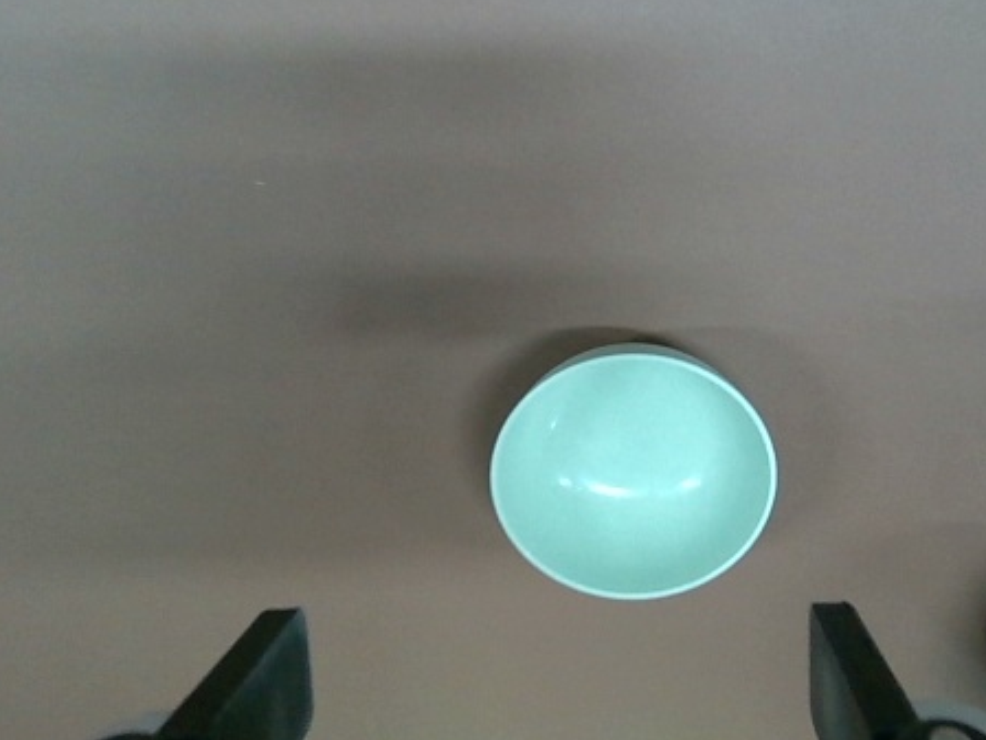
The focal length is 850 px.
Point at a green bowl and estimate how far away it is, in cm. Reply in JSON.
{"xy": [635, 475], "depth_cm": 44.4}
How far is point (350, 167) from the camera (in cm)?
39.6
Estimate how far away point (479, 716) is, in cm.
51.9
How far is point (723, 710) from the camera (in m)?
0.52
